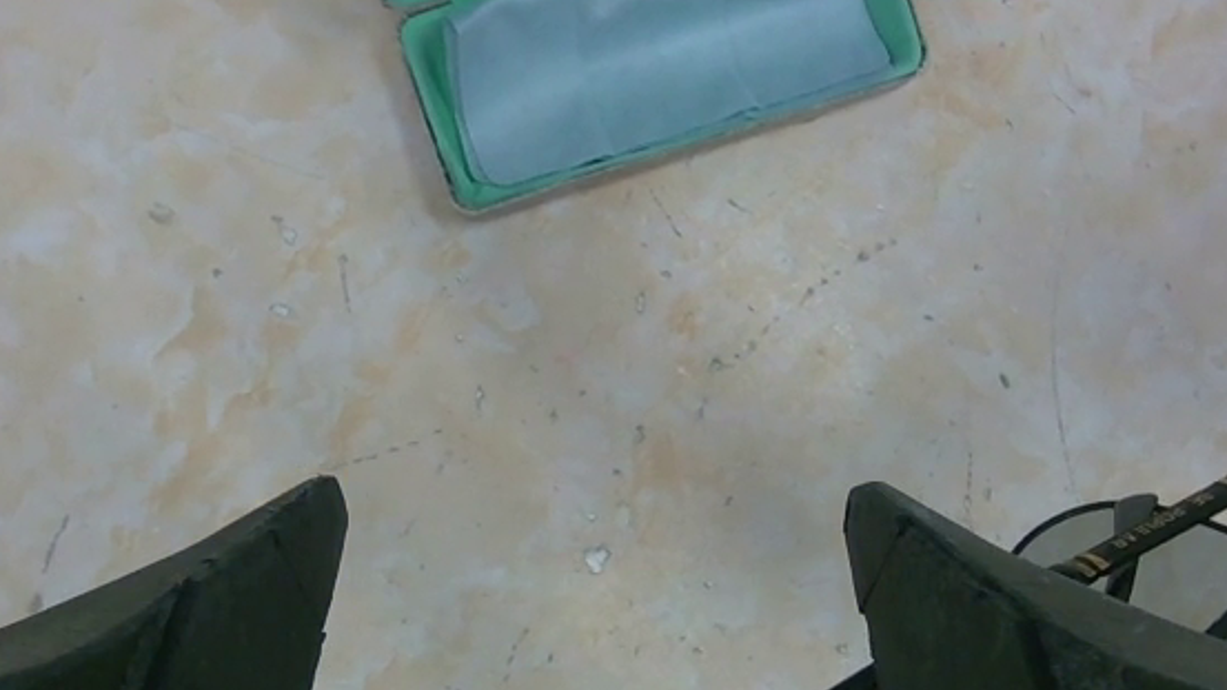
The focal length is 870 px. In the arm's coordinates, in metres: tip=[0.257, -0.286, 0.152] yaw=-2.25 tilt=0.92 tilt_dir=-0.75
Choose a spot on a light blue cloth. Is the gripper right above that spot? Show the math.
Light blue cloth: at (595, 61)
Where the gripper would land: (569, 470)
Error right in the image ≈ 0.009 m
Error up in the image ≈ 0.129 m
Image right, in the arm's axes = (cos(yaw), sin(yaw)) = (cos(-2.25), sin(-2.25)) = (-0.628, -0.778)
Image up, in the arm's axes = (-sin(yaw), cos(yaw)) = (0.778, -0.628)
Move = error right × image right + error up × image up = 0.009 × (-0.628, -0.778) + 0.129 × (0.778, -0.628) = (0.095, -0.088) m
Goal = tip + move = (0.257, -0.286) + (0.095, -0.088) = (0.352, -0.374) m
Distance to move = √(0.095² + (-0.088)²) = 0.129 m
Lined up (within 0.02 m)? 0.129 ≥ 0.02, so no
